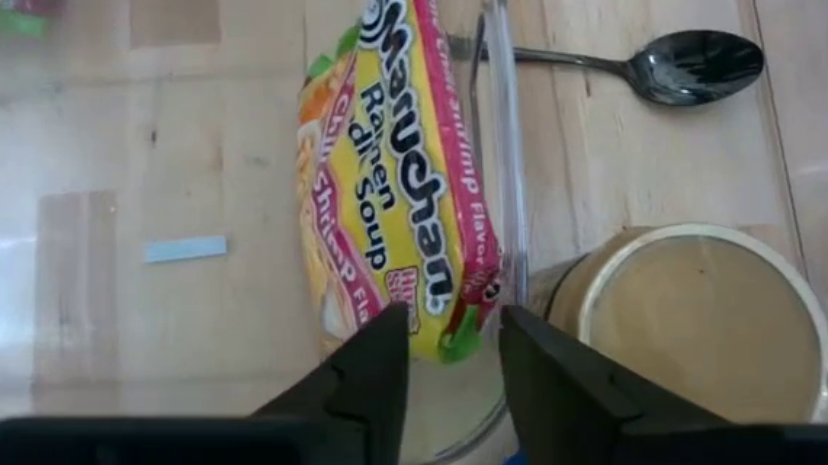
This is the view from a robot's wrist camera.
### From the camera's view, which side of the gripper, left or right, is the same side the tan-lidded round cup is on?
right

### Making a two-panel strip of the tan-lidded round cup and the packet at (401, 246) arranged as they are in the photo, which panel goes on the left, the tan-lidded round cup or the packet at (401, 246)?
the packet

